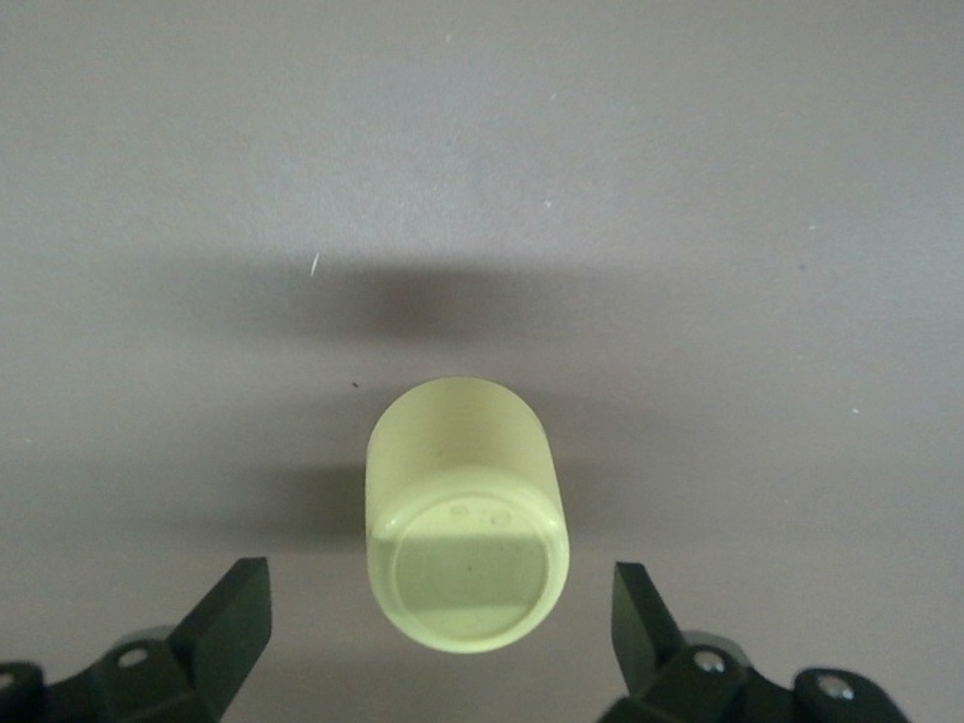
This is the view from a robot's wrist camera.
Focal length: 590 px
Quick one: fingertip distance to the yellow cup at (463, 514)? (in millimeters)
23 mm

